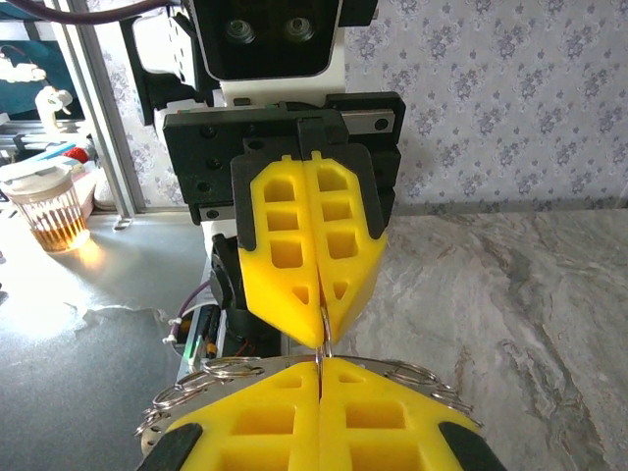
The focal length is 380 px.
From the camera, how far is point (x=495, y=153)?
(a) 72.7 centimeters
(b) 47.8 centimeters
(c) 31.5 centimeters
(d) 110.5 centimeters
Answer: a
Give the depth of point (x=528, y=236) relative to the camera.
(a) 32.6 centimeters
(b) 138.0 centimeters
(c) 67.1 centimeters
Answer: c
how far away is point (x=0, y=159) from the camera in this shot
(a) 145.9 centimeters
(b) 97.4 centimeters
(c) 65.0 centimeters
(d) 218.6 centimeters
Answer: b
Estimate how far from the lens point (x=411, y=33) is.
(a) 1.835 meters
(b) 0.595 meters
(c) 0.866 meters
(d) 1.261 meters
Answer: b
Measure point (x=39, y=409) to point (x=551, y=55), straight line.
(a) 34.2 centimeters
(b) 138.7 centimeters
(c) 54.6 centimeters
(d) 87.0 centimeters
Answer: d
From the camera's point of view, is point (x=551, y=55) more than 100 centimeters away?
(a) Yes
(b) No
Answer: b
